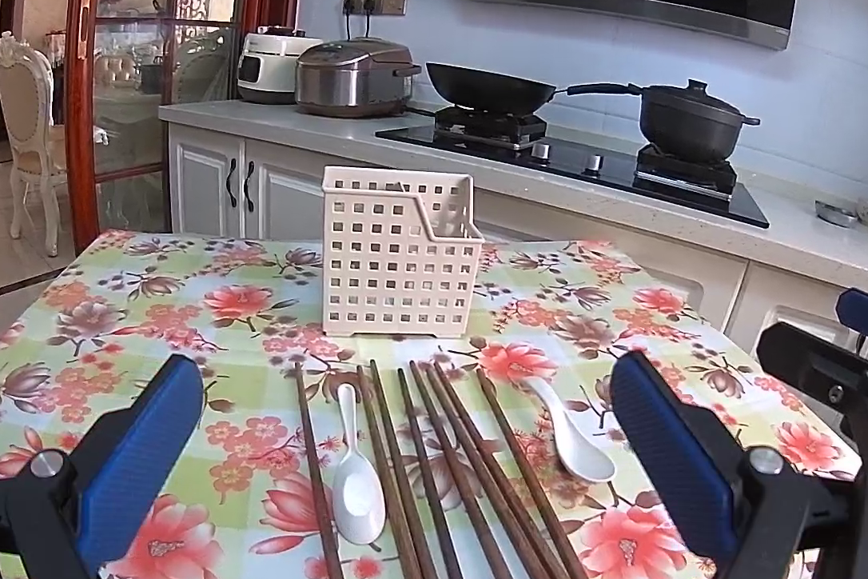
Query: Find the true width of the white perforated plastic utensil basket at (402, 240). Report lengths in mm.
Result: Best guess: 141 millimeters.
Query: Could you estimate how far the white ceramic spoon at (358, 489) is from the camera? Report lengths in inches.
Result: Looks like 10.6 inches.
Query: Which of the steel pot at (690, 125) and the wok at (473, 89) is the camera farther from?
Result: The wok.
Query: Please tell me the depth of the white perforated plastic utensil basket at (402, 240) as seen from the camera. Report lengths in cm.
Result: It's 43.6 centimeters away.
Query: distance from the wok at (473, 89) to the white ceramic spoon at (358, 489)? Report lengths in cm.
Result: Approximately 90.6 centimeters.
